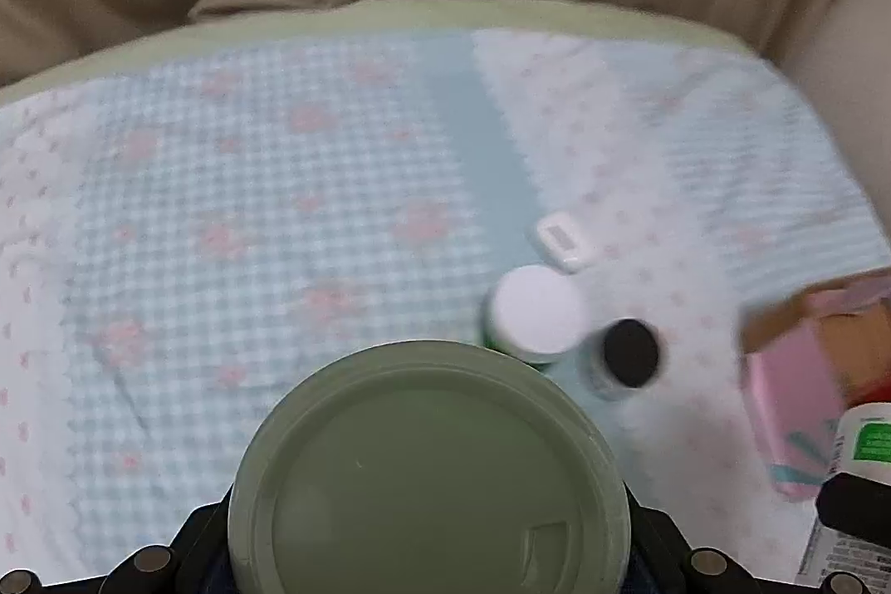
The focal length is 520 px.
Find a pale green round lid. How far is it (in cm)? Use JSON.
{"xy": [430, 523], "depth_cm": 8.7}
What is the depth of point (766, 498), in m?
0.374
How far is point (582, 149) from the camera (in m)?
0.505
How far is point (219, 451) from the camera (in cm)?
34.3
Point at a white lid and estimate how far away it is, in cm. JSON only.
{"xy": [536, 310], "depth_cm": 36.7}
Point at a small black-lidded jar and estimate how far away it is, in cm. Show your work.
Pixel: (624, 358)
Opposite edges: (607, 326), (639, 390)
Span in pixels = sqrt((639 - 607)^2 + (390 - 326)^2) = 72 px
Physical span ≈ 5.4 cm
Depth = focal length * physical span / span in pixels = 520 * 5.4 / 72 = 39.0 cm
